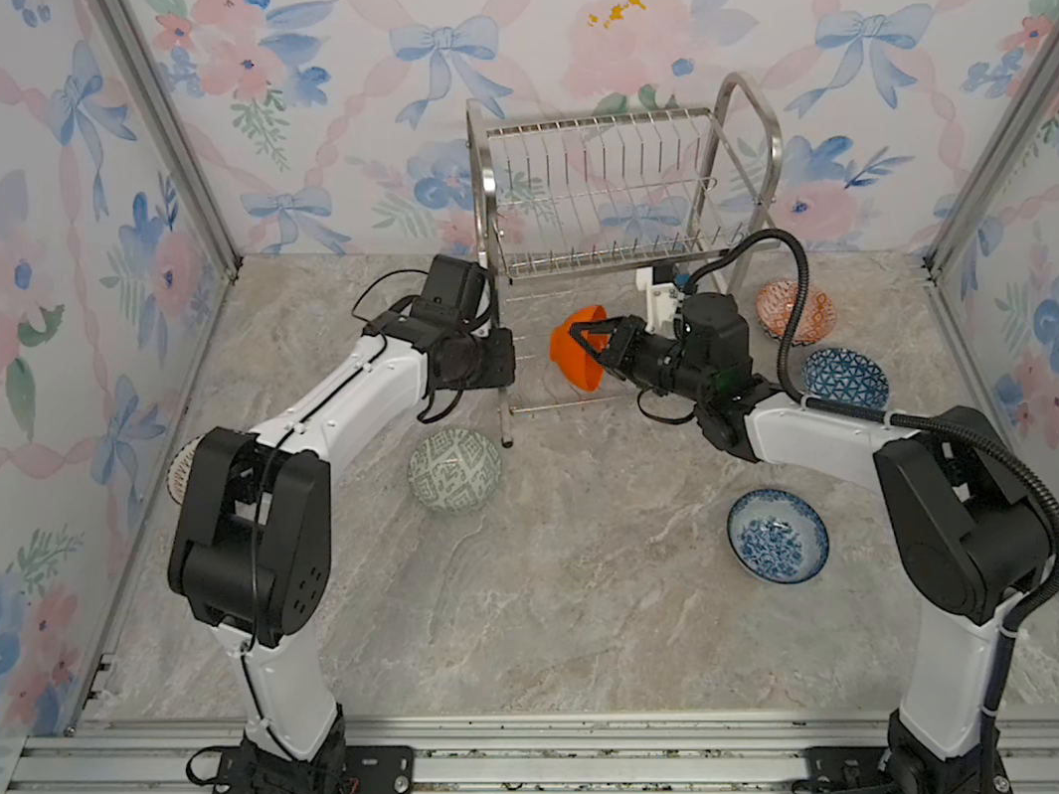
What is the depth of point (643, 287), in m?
0.866
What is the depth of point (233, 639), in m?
0.531
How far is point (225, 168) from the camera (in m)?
1.122
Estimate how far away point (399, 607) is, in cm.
87.3
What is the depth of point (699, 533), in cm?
93.2
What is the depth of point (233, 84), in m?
1.016
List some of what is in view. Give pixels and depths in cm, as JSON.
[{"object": "blue floral ceramic bowl", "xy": [776, 536], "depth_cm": 91.5}]
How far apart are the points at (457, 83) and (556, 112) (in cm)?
14.2
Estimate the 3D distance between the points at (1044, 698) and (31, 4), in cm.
132.6
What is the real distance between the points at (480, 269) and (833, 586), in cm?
56.8
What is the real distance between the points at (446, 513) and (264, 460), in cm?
45.3
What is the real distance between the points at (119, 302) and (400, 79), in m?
0.471
